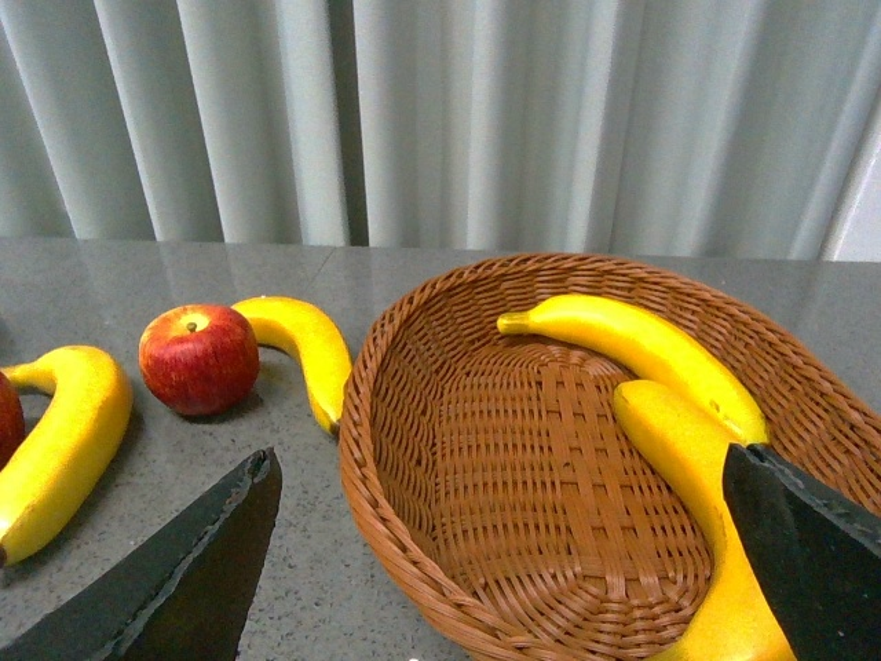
Calculate the gripper-frame translation, excluding approach, that aligns the gripper with the basket at [505, 503].
[1] right: 24 mm / up: 145 mm
[2] left: 24 mm / up: 145 mm
[3] right: 24 mm / down: 145 mm
[4] left: 24 mm / down: 145 mm
[3]
Approach-axis distance from fingertips to the apple at [197, 350], please.
[1] 205 mm
[2] 129 mm
[3] 515 mm
[4] 325 mm
[1]
What forward distance along the approach axis separates the fingertips from the basket at [505, 503]?
[1] 211 mm
[2] 125 mm
[3] 74 mm
[2]
Looking at this frame, should the TCP go left to align with the banana at [69, 448]?
[1] No
[2] Yes
[2]
Where does the apple at [197, 350] sit laterally compared with the fingertips?
[1] left: 156 mm
[2] right: 156 mm
[1]
